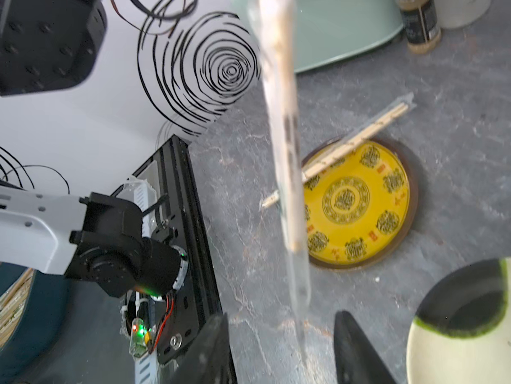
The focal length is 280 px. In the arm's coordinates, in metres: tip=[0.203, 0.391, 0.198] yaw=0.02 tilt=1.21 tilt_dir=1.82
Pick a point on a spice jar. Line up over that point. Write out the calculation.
Spice jar: at (414, 13)
Spot straight below the gripper: (404, 373)
Offset right in the picture ≈ 0.108 m
Offset up in the picture ≈ 0.306 m
Picture right, in the arm's axes = (cos(yaw), sin(yaw)) = (cos(0.02), sin(0.02)) = (1.000, 0.020)
Picture up, in the arm's axes = (-sin(yaw), cos(yaw)) = (-0.020, 1.000)
Move = offset right × picture right + offset up × picture up = 0.108 × (1.000, 0.020) + 0.306 × (-0.020, 1.000) = (0.102, 0.308) m
New position = tip + move = (0.203, 0.391) + (0.102, 0.308) = (0.305, 0.699) m
Distance to move = √(0.102² + 0.308²) = 0.324 m
Lined up before the move (within 0.02 m)? 0.324 ≥ 0.02, so no
